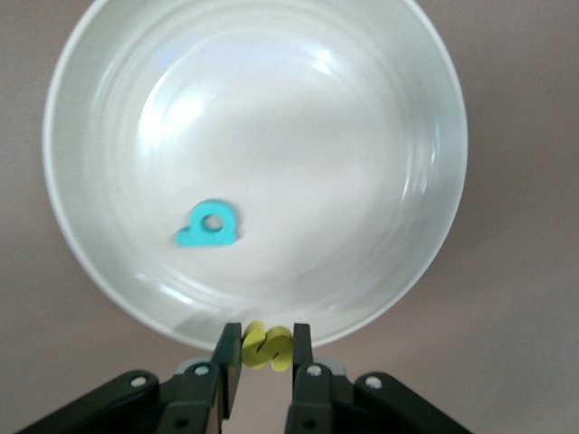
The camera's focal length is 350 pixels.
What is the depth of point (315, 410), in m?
0.092
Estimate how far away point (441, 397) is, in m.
0.254
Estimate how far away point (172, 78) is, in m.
0.166
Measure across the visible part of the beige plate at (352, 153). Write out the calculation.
Actual size ~ 19.8 cm
Edges: (46, 174), (465, 174)
Size in the image = 465 - 46 = 419 px
